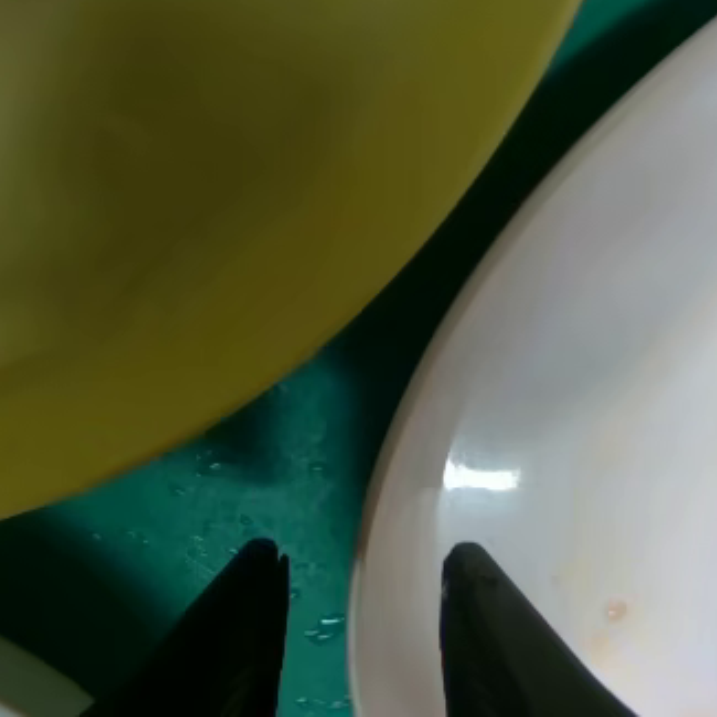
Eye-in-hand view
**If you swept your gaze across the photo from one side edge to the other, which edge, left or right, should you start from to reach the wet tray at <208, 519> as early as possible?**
left

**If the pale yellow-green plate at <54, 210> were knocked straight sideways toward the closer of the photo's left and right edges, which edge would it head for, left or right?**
left

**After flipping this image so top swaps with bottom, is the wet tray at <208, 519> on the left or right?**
left

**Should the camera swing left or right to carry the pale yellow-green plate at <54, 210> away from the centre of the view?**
right

